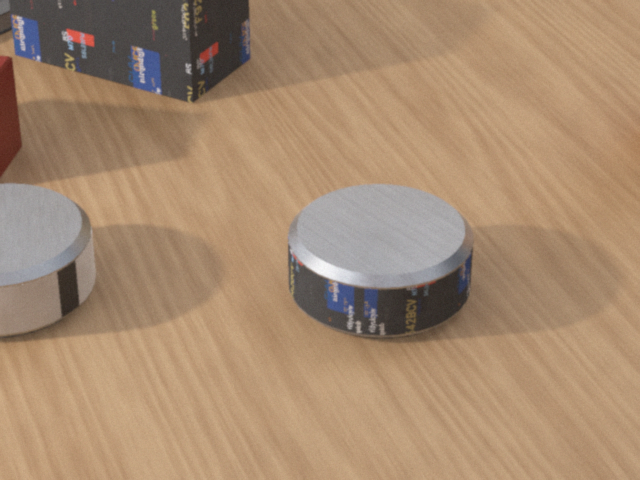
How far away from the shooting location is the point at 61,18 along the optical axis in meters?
0.933

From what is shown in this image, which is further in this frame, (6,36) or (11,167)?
(6,36)

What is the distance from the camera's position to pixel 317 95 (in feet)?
3.035

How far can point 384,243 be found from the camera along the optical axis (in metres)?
0.732

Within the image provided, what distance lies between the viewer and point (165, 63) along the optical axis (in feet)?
2.988

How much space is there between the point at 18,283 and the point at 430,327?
0.602 ft

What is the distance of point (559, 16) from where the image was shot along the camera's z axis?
1.014 meters

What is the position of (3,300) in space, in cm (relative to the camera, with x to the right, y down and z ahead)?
(-13.9, 2.7, 71.4)

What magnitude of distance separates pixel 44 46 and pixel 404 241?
1.036 feet

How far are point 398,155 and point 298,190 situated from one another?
0.064 m

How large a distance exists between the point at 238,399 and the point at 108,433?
0.058 m

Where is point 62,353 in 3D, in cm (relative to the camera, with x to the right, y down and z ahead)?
(-11.4, 5.0, 72.1)

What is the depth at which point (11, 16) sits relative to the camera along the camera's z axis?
0.952 m

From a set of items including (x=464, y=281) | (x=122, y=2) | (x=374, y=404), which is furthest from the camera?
(x=122, y=2)

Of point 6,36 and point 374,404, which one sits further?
point 6,36

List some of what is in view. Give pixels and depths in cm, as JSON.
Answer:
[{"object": "can", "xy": [380, 261], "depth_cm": 72.0}]

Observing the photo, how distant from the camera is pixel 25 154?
868mm

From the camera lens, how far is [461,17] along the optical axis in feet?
3.320
